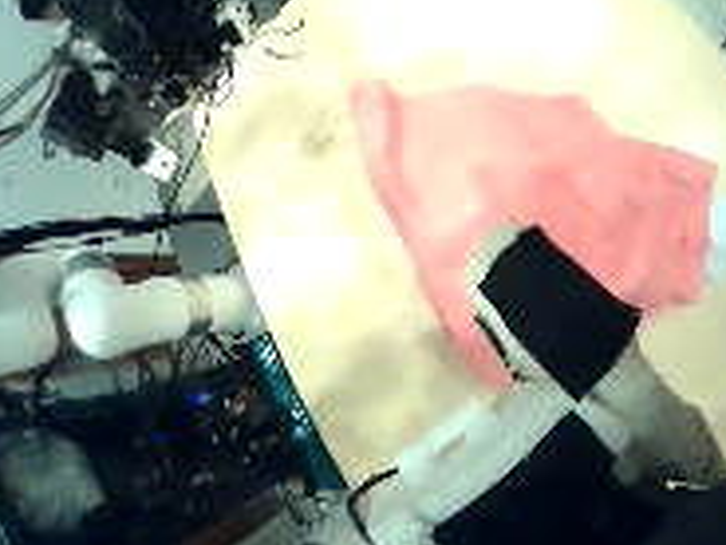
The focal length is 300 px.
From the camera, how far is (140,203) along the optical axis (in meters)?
1.61

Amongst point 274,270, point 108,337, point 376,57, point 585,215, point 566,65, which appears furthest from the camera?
point 274,270

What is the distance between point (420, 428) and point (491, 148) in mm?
340

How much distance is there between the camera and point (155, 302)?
34.8 centimetres

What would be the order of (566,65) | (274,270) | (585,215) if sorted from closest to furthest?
1. (585,215)
2. (566,65)
3. (274,270)

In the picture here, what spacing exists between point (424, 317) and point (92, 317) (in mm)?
393

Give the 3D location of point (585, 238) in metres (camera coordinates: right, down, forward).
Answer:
(0.183, -0.017, 0.214)

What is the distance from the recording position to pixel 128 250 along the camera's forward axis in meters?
1.47

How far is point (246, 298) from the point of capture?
0.49 m

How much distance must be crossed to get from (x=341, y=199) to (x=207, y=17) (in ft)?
0.91

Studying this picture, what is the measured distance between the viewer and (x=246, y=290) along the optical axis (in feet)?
1.61

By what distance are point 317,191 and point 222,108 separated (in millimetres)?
315

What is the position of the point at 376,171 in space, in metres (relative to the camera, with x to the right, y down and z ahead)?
(0.013, -0.082, 0.237)

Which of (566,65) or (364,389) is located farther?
(364,389)

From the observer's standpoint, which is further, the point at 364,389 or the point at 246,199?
the point at 246,199

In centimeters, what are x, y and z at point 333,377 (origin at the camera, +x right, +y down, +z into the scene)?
(-4.0, 15.1, 42.8)

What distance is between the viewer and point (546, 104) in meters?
0.23

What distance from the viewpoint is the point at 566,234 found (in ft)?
0.72

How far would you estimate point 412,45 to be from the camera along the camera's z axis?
0.32 metres

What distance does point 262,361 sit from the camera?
0.55 m

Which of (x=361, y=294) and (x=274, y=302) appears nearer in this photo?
(x=361, y=294)

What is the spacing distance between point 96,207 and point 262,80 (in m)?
1.68

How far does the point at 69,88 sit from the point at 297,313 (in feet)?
1.29
